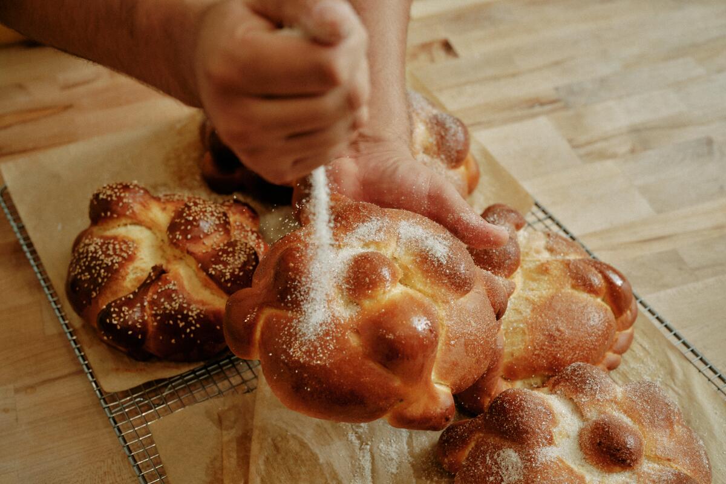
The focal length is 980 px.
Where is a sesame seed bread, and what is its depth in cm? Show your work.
Position in the image: (161, 270)
Edge pixels: (68, 294), (264, 242)
Span in the image = sqrt((264 - 68)^2 + (294 - 242)^2) = 203 px
Physical span: about 13.5 cm
Distance = focal length * physical span / span in the image = 980 * 13.5 / 203 = 65.2 cm
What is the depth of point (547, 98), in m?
0.852
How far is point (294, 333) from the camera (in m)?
0.507
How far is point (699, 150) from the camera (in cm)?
80.3
